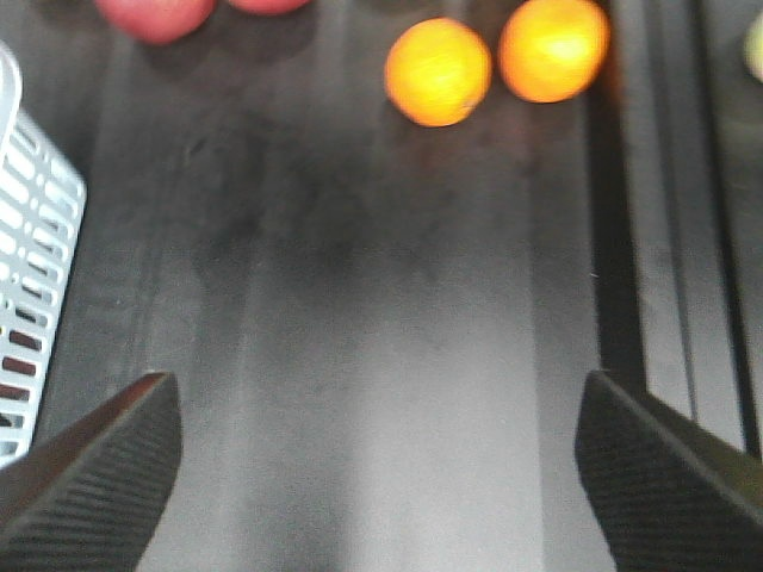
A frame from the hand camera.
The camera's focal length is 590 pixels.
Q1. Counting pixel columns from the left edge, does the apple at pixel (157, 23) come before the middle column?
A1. yes

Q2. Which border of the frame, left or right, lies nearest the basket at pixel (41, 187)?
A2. left

